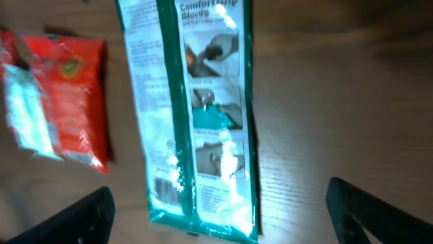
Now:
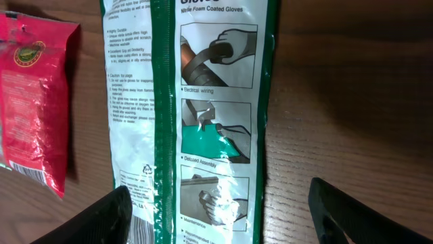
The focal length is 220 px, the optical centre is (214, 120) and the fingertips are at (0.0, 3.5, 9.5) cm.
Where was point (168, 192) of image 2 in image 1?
[187, 158]
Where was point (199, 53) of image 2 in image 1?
[199, 54]
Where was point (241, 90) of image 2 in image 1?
[231, 78]
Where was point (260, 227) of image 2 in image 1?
[255, 175]
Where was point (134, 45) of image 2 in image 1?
[150, 52]
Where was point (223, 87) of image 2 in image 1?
[218, 77]
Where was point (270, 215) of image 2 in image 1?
[262, 166]
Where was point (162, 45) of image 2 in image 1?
[171, 50]
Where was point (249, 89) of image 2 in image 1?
[237, 77]
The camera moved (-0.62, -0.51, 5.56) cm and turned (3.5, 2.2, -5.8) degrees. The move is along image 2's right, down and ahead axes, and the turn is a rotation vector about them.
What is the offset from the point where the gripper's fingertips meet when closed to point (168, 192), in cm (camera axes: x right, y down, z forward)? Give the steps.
Match in image 1: (187, 158)
Lens distortion: small
With the camera's turn undone = (187, 158) rotated by (-3.5, -2.2, 5.8) degrees = (174, 169)
Disparity in y = 169 − 192 = -23 px
Pixels from centre = 169 − 120 = 49 px
Depth = (focal length × move down − pixels from centre × move ahead) ÷ disparity = (220 × (-0.51) − 49 × 5.56) ÷ (-23) = (-112.2 − 272.44) ÷ (-23) = -384.64 ÷ (-23) = 16.7 cm
Right of the camera = (x − centre x) × depth ÷ focal length = (168 − 214) × 16.7 ÷ 220 = -3.5 cm
Down from the camera = (y − centre y) × depth ÷ focal length = (192 − 120) × 16.7 ÷ 220 = 5.5 cm
Offset = (right, down, depth) − fingertips = (-3.5, 5.5, 16.7) − (0.0, 3.5, 9.5) = (-3.5, 2.0, 7.2) cm
Between the fingers? no
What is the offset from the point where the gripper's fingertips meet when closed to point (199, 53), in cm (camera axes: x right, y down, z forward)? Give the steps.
Match in image 1: (199, 54)
Lens distortion: small
With the camera's turn undone = (199, 54) rotated by (-3.5, -2.2, 5.8) degrees = (197, 67)
Disparity in y = 67 − 53 = 14 px
Pixels from centre = 67 − 120 = -53 px
Depth = (focal length × move down − pixels from centre × move ahead) ÷ disparity = (220 × (-0.51) − (-53) × 5.56) ÷ 14 = (-112.2 − (-294.68)) ÷ 14 = 182.48 ÷ 14 = 13.0 cm
Right of the camera = (x − centre x) × depth ÷ focal length = (199 − 214) × 13.0 ÷ 220 = -0.9 cm
Down from the camera = (y − centre y) × depth ÷ focal length = (53 − 120) × 13.0 ÷ 220 = -4.0 cm
Offset = (right, down, depth) − fingertips = (-0.9, -4.0, 13.0) − (0.0, 3.5, 9.5) = (-0.9, -7.5, 3.5) cm
Between the fingers? no
